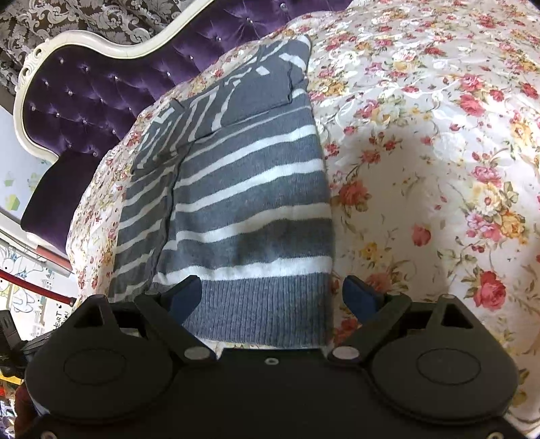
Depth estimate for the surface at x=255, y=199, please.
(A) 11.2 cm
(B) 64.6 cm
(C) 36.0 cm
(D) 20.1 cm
(D) 20.1 cm
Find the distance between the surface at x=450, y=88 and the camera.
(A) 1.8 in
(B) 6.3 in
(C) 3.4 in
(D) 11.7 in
(B) 6.3 in
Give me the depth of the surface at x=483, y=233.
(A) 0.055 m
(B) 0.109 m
(B) 0.109 m
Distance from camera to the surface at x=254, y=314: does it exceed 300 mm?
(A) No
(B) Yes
(A) No
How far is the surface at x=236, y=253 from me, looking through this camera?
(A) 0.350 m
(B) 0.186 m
(B) 0.186 m
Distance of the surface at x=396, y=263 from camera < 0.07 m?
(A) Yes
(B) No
(B) No
